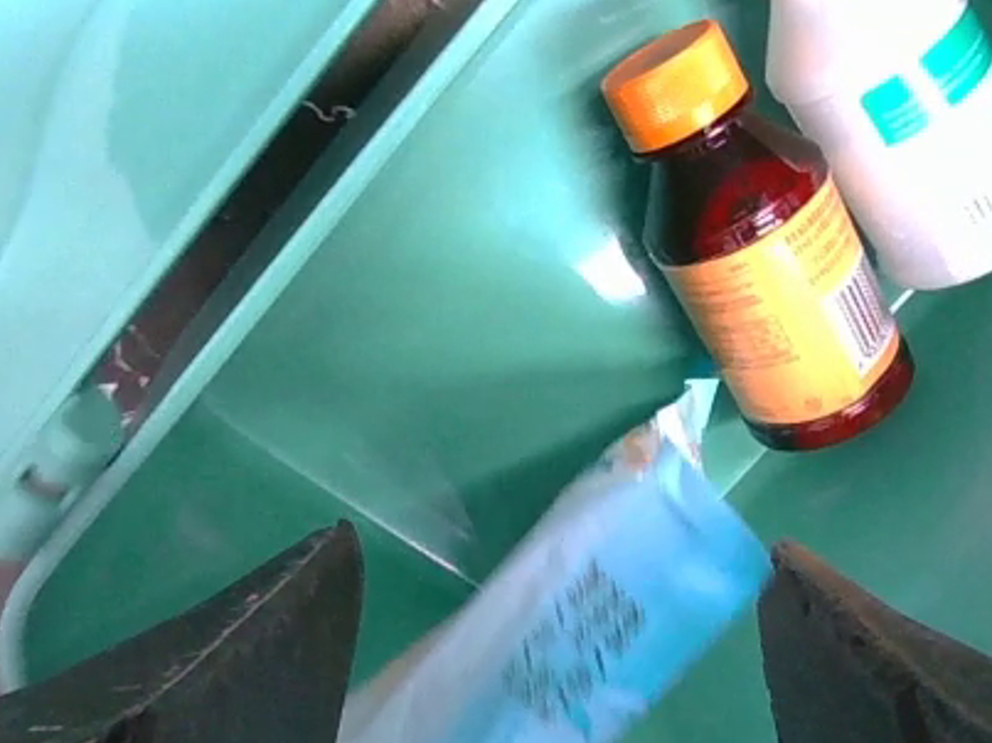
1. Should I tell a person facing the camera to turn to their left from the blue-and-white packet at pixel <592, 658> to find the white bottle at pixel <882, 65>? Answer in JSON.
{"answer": "yes"}
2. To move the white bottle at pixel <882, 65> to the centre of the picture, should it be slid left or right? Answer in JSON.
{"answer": "left"}
